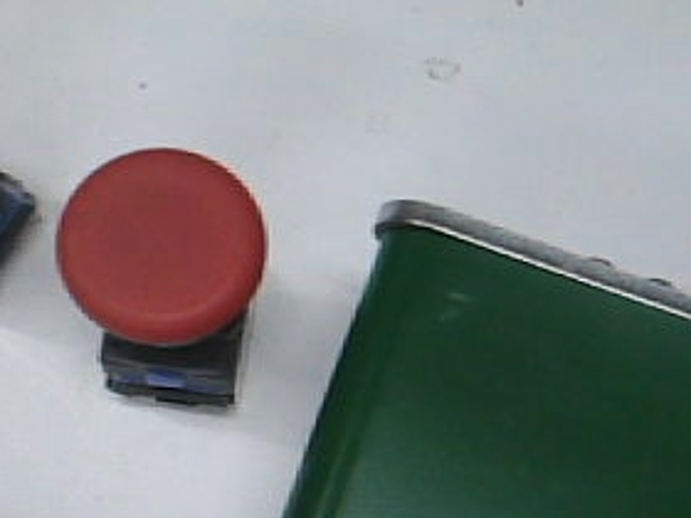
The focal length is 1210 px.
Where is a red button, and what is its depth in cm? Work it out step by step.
Pixel: (159, 230)
Edge pixels: (57, 246), (265, 246)
Apparent span = 265 - 57 = 208 px
True span: about 3.8 cm
Distance = focal length * true span / apparent span = 1210 * 3.8 / 208 = 22.1 cm
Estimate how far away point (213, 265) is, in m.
0.227
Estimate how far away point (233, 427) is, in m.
0.297
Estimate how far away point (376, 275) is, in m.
0.243
